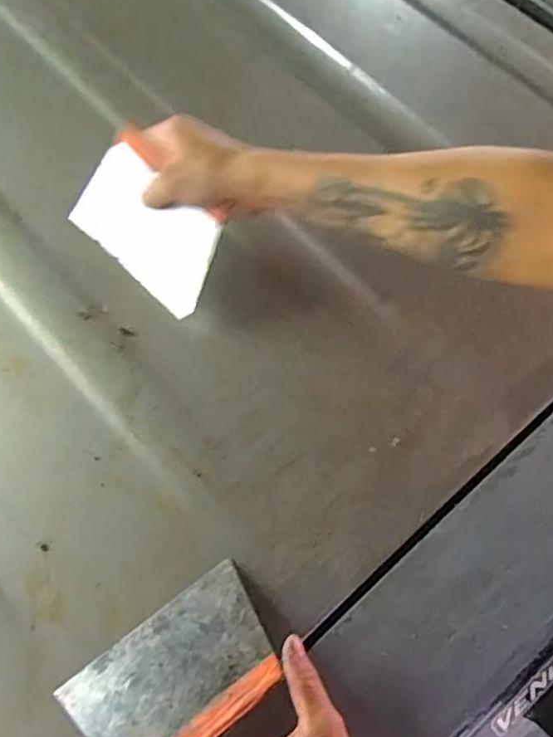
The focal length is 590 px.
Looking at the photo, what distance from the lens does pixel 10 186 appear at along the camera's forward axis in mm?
629

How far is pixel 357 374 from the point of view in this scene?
515mm

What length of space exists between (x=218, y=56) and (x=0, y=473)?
51.5 centimetres

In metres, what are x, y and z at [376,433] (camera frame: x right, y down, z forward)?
(0.086, 0.057, 0.490)

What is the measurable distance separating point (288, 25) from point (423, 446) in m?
0.54

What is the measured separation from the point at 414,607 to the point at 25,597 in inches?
11.81

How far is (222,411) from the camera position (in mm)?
504

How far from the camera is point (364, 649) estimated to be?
41.7 centimetres

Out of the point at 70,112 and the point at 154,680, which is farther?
the point at 70,112

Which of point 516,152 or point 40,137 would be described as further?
point 40,137

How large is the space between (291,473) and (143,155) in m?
0.30

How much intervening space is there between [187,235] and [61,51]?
0.34m

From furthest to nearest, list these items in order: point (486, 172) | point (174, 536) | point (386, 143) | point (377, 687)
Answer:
point (386, 143), point (174, 536), point (377, 687), point (486, 172)

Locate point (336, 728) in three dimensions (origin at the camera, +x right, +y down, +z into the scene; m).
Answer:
(0.039, 0.236, 0.364)

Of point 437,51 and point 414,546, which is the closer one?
point 414,546

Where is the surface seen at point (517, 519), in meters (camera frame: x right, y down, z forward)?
(0.198, 0.124, 0.460)

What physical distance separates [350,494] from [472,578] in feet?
0.38

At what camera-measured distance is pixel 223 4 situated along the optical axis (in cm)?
75.5

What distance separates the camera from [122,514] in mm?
480

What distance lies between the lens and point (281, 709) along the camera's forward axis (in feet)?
1.32

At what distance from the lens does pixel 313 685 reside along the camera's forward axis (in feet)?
1.24

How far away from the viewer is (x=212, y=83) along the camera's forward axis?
2.250 ft

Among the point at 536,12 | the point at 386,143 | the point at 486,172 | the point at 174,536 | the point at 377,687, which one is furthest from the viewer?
the point at 536,12
